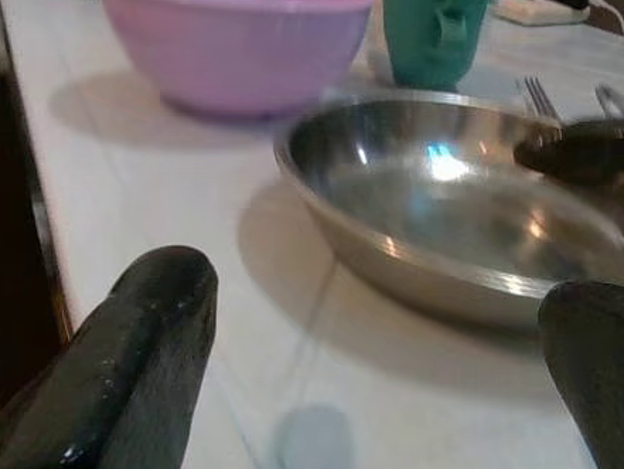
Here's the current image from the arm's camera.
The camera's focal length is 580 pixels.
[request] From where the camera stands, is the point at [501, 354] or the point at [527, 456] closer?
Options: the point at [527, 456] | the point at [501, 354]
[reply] the point at [527, 456]
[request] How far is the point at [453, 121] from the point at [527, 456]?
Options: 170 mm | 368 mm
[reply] 170 mm
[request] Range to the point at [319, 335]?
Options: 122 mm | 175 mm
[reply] 175 mm
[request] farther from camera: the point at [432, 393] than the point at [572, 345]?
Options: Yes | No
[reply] Yes
